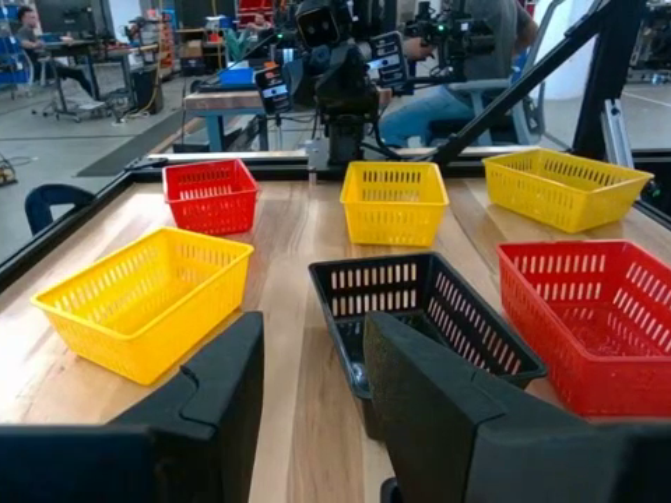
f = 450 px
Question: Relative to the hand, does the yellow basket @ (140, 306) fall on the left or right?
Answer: left

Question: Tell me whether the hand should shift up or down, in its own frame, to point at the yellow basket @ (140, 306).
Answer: down

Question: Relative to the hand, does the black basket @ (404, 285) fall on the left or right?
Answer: right

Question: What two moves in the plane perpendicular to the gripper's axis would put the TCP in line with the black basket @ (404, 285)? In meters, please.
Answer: 0.098 m to the right; 0.104 m down

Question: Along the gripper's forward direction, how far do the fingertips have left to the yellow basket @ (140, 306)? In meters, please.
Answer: about 0.292 m

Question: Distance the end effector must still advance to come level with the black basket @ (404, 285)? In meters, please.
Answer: about 0.266 m

